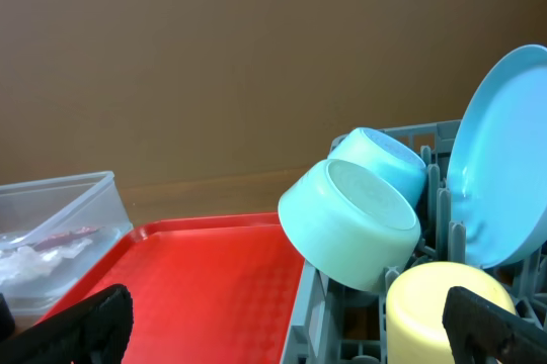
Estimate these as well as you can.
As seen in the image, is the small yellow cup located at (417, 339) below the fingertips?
yes
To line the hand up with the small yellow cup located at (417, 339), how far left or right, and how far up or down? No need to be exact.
right by 6 cm and down by 6 cm
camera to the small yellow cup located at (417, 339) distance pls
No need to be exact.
about 15 cm
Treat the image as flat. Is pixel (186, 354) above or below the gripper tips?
below
